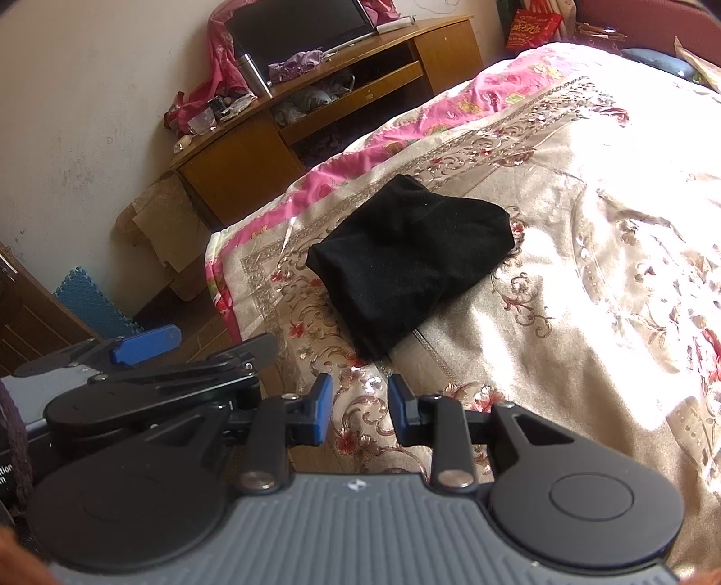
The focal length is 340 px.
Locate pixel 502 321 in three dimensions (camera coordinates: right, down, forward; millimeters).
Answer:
(154, 20, 333)

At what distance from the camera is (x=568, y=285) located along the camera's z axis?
0.320m

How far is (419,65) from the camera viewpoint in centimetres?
101.7

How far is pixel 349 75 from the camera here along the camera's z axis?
103.0 centimetres

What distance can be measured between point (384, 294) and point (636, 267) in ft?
1.018

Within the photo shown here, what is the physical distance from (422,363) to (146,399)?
28.7cm

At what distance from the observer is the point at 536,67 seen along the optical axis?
677mm

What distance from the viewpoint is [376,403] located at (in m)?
0.333

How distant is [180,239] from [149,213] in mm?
193

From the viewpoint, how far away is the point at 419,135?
2.165 ft

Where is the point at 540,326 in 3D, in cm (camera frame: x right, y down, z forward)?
(18.8, 2.3, 30.7)

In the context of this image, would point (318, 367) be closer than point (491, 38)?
Yes

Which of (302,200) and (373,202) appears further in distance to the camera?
(302,200)

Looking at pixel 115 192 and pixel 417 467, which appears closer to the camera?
pixel 417 467

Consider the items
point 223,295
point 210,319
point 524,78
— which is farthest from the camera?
point 210,319

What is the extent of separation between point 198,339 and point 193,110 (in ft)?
3.031

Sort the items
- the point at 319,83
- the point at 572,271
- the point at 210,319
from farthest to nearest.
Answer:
1. the point at 210,319
2. the point at 319,83
3. the point at 572,271

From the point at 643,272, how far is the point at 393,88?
1065mm

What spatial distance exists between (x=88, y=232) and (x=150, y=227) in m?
0.330

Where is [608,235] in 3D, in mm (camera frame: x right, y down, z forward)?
(316, -86, 329)

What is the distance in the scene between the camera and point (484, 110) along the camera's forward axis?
658mm

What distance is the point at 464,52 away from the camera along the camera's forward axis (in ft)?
3.420

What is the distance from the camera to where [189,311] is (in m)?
1.417
